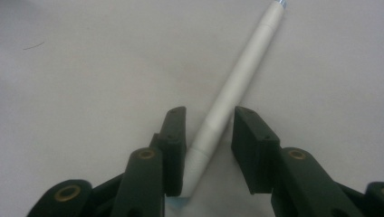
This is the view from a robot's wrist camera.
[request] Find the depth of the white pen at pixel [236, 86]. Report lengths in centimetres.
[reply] 12.1 cm.
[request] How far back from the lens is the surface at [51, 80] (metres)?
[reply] 0.129 m.
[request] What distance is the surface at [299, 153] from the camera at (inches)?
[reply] 2.7 in.
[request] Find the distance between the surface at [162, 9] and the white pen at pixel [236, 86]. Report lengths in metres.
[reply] 0.083 m.
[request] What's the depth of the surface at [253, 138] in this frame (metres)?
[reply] 0.073 m.
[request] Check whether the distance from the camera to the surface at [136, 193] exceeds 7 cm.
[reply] No.
